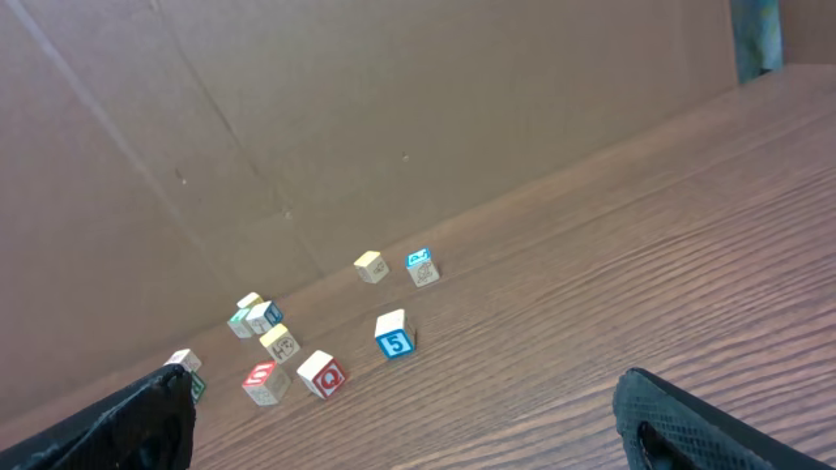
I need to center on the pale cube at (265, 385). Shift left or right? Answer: left
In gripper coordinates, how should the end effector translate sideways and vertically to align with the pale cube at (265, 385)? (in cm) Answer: left: 15.0cm, down: 24.3cm
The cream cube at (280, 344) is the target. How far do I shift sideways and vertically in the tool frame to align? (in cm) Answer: left: 15.7cm, down: 24.8cm
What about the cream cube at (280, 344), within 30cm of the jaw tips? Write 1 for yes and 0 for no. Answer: 0
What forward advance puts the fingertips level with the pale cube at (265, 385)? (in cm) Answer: roughly 24.8cm
